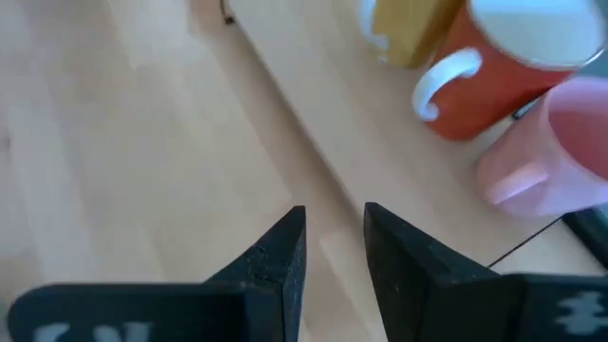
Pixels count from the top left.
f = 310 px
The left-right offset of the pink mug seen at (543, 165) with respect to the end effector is 15 cm right.
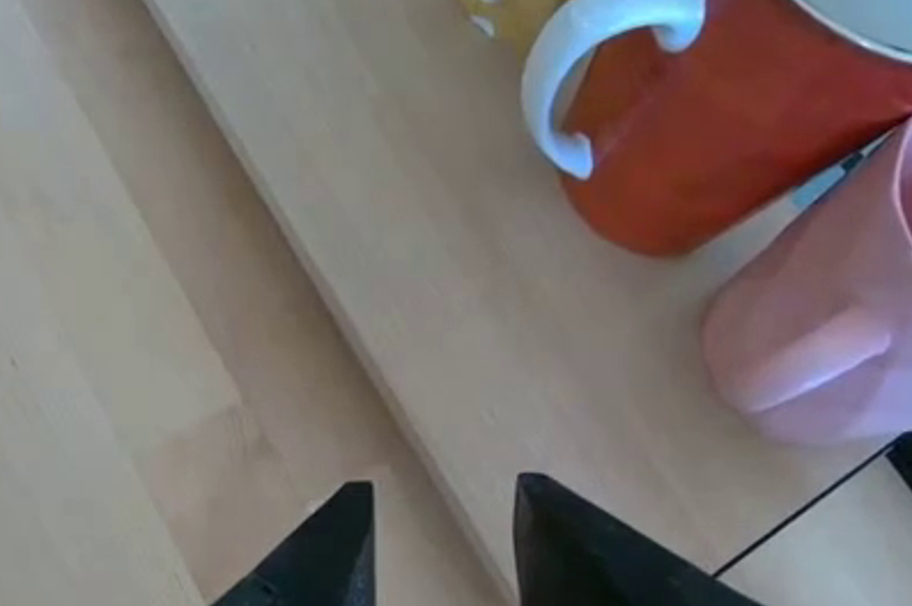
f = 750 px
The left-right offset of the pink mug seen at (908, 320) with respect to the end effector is 13 cm right.
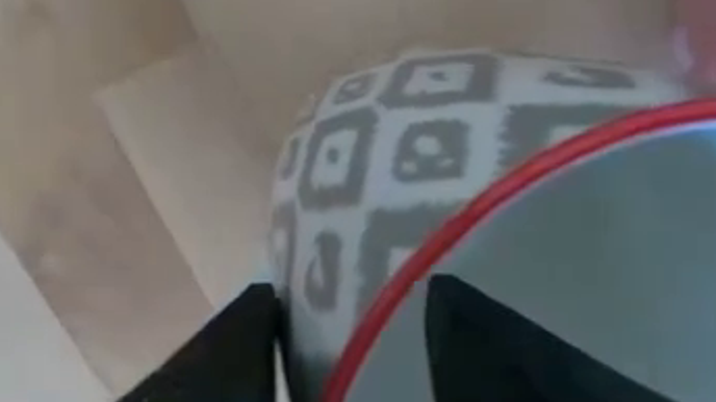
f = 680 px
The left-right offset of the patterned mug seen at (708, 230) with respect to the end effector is 7 cm right.
